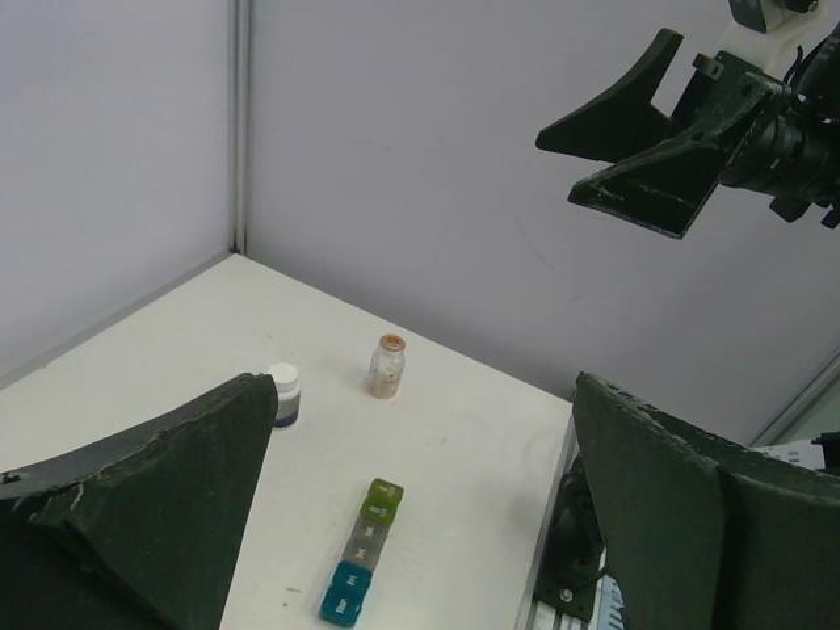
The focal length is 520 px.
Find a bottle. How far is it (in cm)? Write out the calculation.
Position in the image: (389, 357)
Endpoints: (372, 363), (403, 369)
Apparent size = √((403 - 372)² + (369 - 363)²) = 32 px
Physical size ≈ 4.7 cm
Depth = focal length × physical size / apparent size = 520 × 4.7 / 32 = 76.4 cm
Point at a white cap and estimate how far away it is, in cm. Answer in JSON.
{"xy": [284, 373], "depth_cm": 67.4}
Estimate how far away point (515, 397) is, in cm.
86.3
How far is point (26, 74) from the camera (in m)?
0.575
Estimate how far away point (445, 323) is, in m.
0.965
